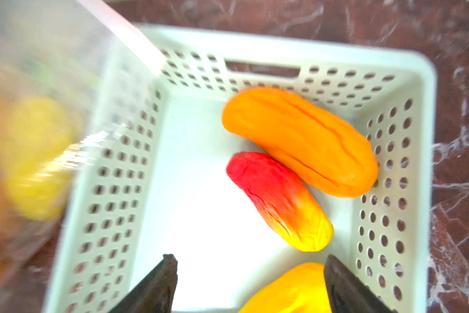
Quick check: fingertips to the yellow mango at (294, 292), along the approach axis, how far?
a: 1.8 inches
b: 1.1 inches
b
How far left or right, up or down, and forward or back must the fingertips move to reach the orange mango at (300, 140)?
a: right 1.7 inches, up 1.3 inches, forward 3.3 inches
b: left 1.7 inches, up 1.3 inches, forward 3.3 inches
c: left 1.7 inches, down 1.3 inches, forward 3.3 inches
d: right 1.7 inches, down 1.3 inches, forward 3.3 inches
a
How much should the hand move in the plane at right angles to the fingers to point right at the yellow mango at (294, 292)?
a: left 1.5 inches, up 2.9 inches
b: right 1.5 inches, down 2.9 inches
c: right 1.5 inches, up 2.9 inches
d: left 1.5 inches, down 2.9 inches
b
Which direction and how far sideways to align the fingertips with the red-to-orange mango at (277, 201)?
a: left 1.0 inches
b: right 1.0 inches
b
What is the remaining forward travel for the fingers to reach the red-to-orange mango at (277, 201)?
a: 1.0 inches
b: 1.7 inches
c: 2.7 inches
c
